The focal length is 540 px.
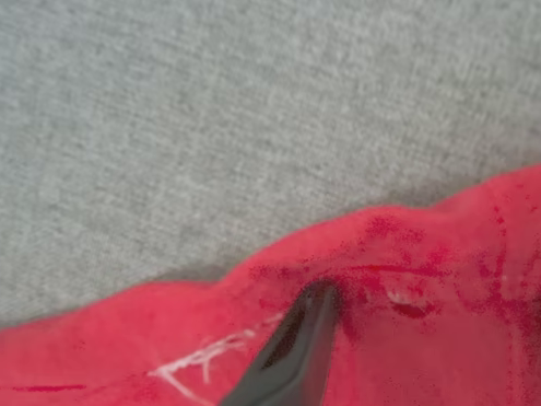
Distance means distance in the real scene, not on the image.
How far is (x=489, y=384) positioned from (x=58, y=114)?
0.325 ft

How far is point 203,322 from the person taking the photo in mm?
109

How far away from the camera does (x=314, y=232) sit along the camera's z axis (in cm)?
10.2

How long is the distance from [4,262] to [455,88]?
0.327 feet

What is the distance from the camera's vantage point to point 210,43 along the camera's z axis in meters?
0.110

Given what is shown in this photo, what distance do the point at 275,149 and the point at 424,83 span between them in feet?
0.099

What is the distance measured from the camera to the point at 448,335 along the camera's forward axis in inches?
3.63

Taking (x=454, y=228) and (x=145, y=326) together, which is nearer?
(x=454, y=228)

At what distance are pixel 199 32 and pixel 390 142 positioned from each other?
4.1 cm

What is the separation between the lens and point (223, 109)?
11.0 cm

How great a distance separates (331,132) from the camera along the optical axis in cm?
10.2

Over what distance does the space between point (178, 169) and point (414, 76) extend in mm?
49

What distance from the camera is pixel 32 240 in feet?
0.416

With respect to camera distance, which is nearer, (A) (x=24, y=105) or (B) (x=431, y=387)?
(B) (x=431, y=387)

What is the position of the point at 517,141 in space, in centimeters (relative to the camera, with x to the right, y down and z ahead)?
(4.3, -1.2, 9.0)

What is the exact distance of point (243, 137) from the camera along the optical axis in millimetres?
108

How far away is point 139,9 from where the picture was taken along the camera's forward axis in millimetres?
115

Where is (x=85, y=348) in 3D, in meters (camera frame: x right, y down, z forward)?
(-0.036, 0.029, 0.118)

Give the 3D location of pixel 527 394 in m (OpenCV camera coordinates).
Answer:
(0.046, 0.035, 0.087)

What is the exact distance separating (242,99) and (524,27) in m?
0.053

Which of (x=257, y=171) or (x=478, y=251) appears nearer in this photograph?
(x=478, y=251)
